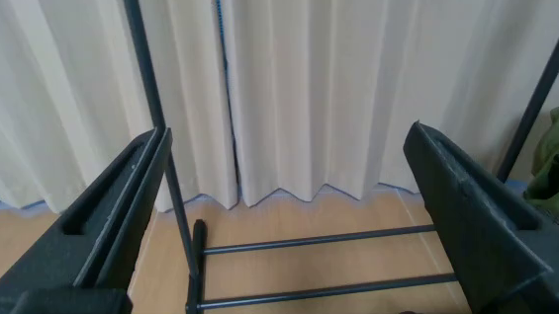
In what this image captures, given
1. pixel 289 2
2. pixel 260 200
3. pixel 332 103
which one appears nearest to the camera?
pixel 289 2

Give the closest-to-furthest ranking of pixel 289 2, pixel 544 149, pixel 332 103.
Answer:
1. pixel 544 149
2. pixel 289 2
3. pixel 332 103

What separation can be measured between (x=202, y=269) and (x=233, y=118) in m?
0.42

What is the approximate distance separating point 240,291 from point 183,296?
0.490ft

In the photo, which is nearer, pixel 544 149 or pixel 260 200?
pixel 544 149

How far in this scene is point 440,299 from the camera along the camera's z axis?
2.689ft

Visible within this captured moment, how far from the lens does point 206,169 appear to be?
3.376 ft

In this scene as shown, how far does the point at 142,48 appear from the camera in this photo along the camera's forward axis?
0.50 metres

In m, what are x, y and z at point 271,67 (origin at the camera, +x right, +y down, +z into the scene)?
(-0.023, -0.238, 0.845)

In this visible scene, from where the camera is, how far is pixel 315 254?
93.2 centimetres

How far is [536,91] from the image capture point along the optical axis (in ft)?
2.12

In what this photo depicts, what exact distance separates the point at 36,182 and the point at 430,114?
1.23m

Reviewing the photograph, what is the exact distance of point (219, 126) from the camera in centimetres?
89.0

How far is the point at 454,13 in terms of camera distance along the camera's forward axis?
76.6 centimetres

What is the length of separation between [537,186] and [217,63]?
0.71 metres

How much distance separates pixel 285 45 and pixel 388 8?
0.817 ft

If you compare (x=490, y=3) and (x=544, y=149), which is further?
(x=490, y=3)

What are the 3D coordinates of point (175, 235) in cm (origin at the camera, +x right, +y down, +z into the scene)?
(-32.5, 24.4, 98.5)

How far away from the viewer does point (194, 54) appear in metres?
0.81

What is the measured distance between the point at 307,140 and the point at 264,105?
16.0 centimetres

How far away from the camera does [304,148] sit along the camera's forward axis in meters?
0.95

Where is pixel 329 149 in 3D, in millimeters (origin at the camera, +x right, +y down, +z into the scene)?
(152, -24, 1003)
